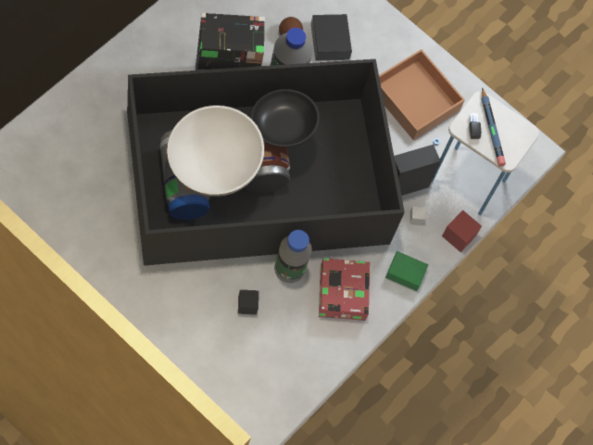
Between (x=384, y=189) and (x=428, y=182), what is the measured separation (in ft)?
0.27

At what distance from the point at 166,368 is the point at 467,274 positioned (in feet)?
4.49

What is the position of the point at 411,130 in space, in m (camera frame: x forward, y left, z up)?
(2.276, -0.183, 0.146)

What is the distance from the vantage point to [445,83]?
7.591 ft

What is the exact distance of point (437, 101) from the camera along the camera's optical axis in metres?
2.32

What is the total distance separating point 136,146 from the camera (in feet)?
6.87

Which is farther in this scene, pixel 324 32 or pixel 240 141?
pixel 324 32

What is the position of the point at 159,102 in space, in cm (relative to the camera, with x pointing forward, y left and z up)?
(222.2, 21.2, 18.6)

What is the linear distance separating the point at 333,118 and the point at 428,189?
0.19 metres

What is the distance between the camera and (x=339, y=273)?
2149mm

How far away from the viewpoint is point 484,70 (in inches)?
124.45

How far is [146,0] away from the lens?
2605mm

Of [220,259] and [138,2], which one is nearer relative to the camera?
[220,259]

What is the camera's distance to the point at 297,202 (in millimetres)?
2219

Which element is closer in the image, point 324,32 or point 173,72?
point 173,72

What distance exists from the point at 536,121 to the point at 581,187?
17.7 cm

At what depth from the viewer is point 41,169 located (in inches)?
86.33
